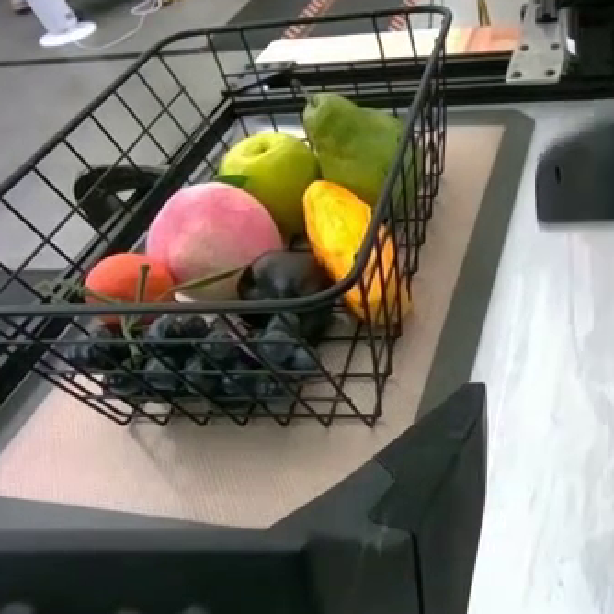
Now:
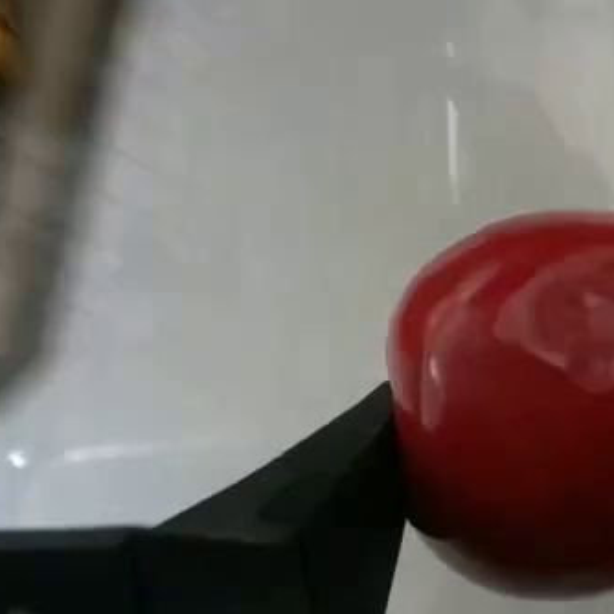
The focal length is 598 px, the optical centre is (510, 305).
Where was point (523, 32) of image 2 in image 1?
out of view
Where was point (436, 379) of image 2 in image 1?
moved
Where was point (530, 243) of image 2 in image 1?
moved
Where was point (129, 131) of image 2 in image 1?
[499, 385]
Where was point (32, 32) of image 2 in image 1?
[419, 299]
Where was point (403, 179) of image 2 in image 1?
out of view
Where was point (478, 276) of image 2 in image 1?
moved
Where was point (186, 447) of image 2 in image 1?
out of view
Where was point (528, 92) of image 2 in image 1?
out of view
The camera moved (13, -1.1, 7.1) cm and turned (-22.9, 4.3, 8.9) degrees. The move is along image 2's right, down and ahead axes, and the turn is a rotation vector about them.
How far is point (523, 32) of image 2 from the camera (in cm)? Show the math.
In image 1: out of view, so can't triangulate
Depth ≈ 24.2 cm
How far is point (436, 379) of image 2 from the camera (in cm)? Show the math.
In image 1: it moved, so can't triangulate
Depth ≈ 7.8 cm
